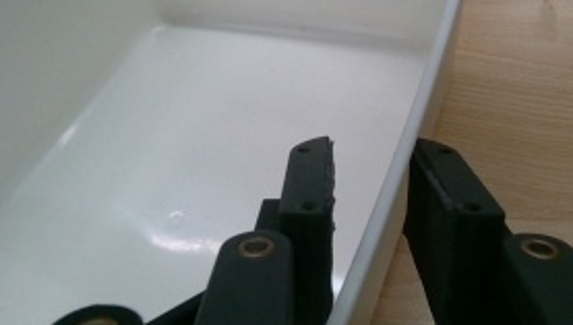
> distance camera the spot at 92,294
It's roughly 18.7 cm from the lens.
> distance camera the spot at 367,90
It's roughly 21.6 cm from the lens.
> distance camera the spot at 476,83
It's roughly 20.1 cm from the lens.
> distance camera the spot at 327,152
It's roughly 9.6 cm from the lens.
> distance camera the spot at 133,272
It's roughly 18.9 cm from the lens.
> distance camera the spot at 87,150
It's roughly 23.4 cm from the lens.
